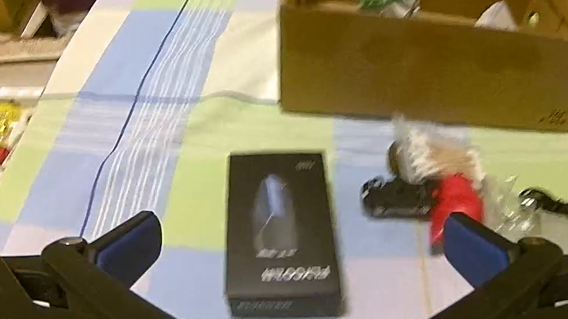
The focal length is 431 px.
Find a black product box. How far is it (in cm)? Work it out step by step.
Position in the image: (284, 237)
Edge pixels: (225, 235), (334, 235)
Apparent size = 334 - 225 = 109 px
Physical size ≈ 7.7 cm
Depth = focal length × physical size / apparent size = 431 × 7.7 / 109 = 30.4 cm
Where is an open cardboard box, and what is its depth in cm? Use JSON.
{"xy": [430, 70], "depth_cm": 38.3}
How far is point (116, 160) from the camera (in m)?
0.387
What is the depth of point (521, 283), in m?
0.073
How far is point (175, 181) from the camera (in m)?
0.375
